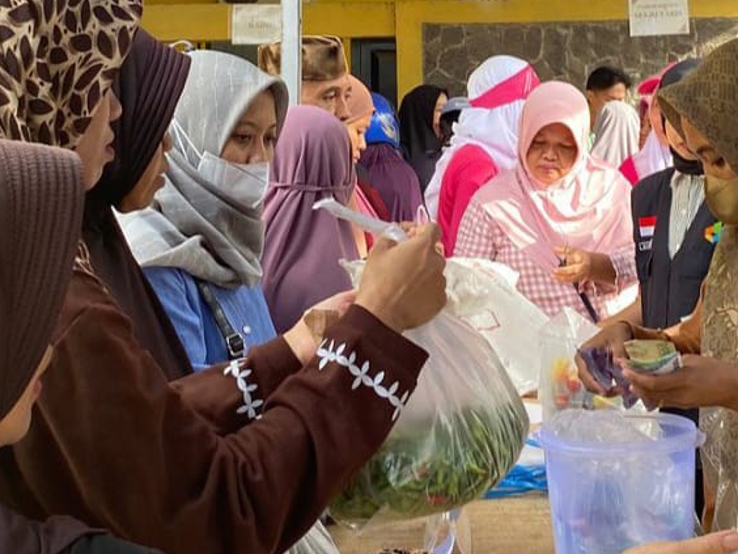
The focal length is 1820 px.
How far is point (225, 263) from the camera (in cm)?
226.1
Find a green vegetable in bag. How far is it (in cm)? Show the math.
Location: (441, 434)
Opposite edges: (363, 524), (492, 349)
Size in the image = √((492 − 363)² + (524 − 349)²) = 217 px
Physical size ≈ 23.4 cm
Distance from the camera = focal length × physical size ÷ size in the image = 1820 × 23.4 ÷ 217 = 196.3 cm
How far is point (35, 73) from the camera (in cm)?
162.2
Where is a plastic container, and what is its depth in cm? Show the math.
Location: (618, 482)
Opposite edges: (552, 520), (702, 434)
Size in the image = √((702 − 552)² + (520 − 434)²) = 173 px
Physical size ≈ 19.0 cm
Distance from the camera = focal length × physical size ÷ size in the image = 1820 × 19.0 ÷ 173 = 199.9 cm
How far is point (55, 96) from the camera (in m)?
1.654
